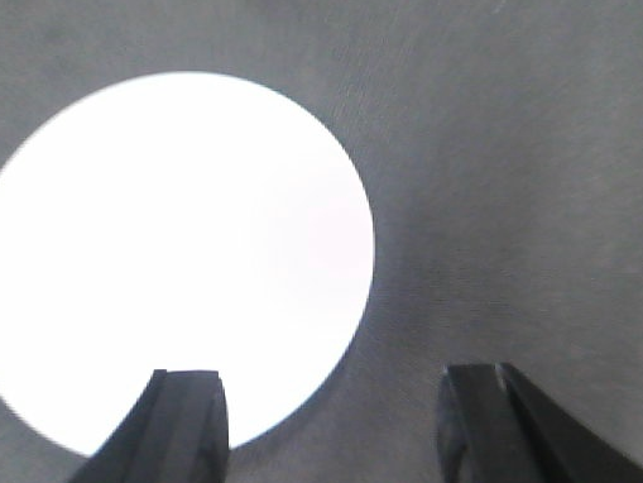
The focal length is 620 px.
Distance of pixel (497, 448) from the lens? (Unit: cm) I'd say 9.0 cm.
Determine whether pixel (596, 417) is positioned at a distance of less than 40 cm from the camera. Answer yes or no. yes
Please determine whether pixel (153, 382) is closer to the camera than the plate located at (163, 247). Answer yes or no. yes
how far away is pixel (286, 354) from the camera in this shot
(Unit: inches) 11.1 in from the camera.
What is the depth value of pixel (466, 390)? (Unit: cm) About 10.3 cm.
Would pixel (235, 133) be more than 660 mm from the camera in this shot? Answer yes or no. no
